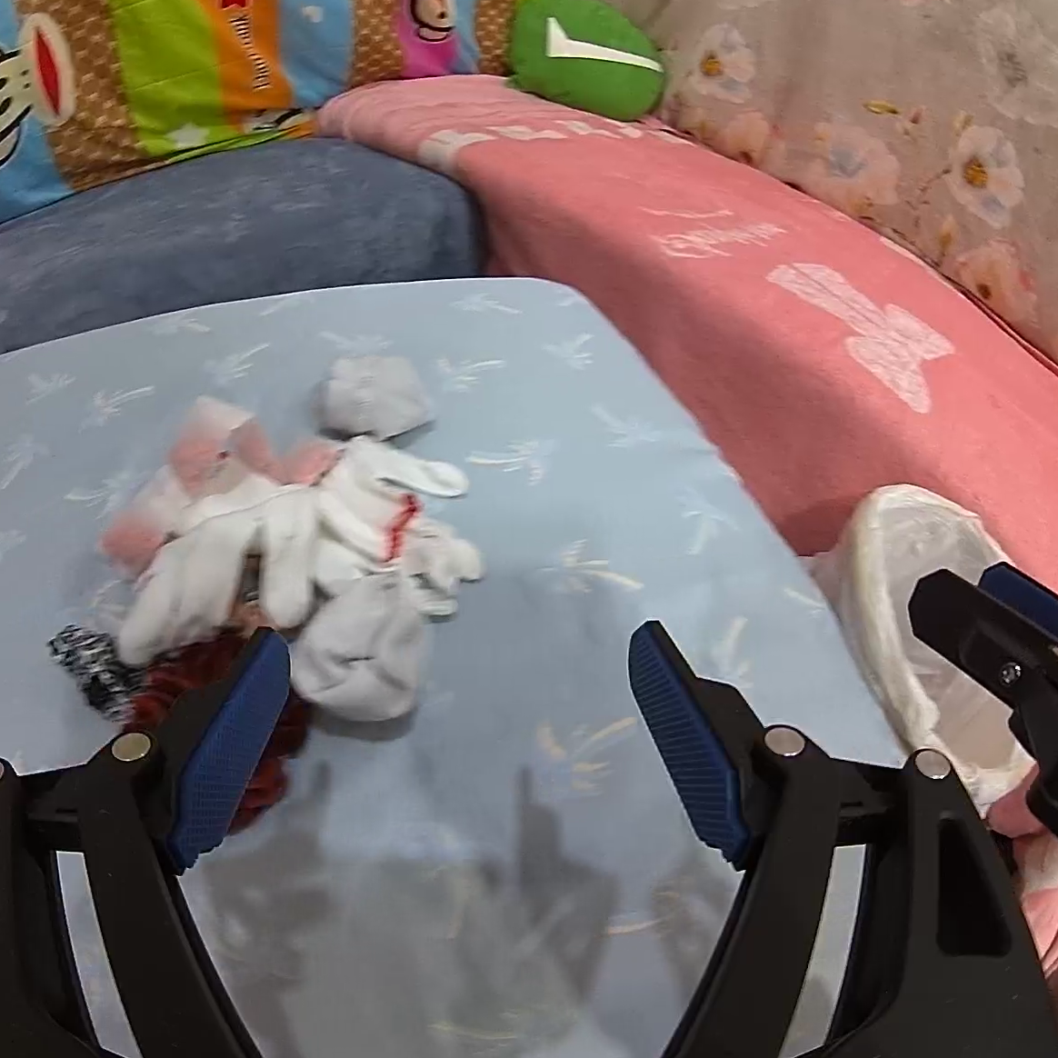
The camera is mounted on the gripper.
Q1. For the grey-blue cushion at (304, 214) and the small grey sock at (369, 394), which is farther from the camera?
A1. The grey-blue cushion is further.

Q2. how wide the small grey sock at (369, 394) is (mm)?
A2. The small grey sock at (369, 394): about 60 millimetres.

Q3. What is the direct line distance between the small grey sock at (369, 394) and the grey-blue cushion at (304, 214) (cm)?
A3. I get 42.6 centimetres.

